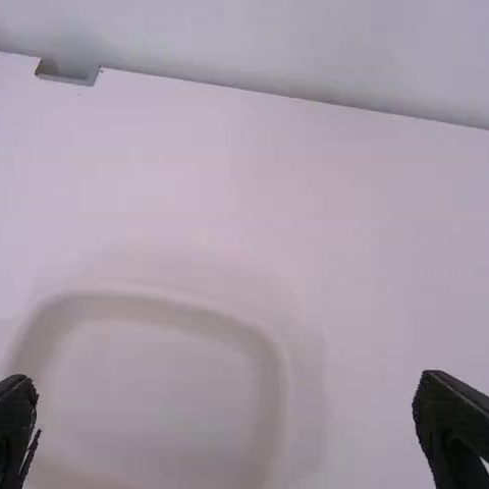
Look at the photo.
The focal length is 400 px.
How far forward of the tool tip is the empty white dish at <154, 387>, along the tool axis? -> roughly 148 mm
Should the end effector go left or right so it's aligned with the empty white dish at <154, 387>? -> left
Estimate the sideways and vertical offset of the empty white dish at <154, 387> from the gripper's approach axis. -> left: 54 mm and down: 146 mm
